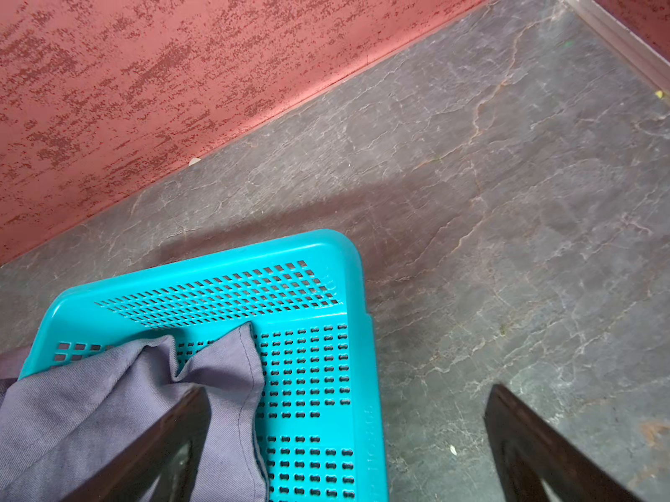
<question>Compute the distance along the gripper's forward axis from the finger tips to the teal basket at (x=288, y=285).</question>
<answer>Approximately 153mm</answer>
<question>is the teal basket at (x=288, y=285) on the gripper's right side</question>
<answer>No</answer>
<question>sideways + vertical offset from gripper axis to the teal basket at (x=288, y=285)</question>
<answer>Left: 52mm; down: 57mm</answer>
